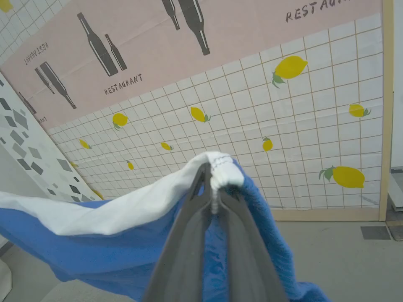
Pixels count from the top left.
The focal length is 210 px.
Prompt: does pixel <46, 185> sit closer to the lens than pixel <316, 259> does
Response: No.

Prompt: how far pixel <209, 141> from pixel <294, 89>
Response: 29.9 centimeters.

Prompt: Which one's further back, pixel <115, 32> or pixel <29, 130>?
Response: Pixel <29, 130>.

Prompt: Pixel <402, 171> — depth?
Response: 70.3 centimeters.

Prompt: Tell which is farther away: pixel <294, 89> or pixel <209, 141>.
Response: Pixel <209, 141>.

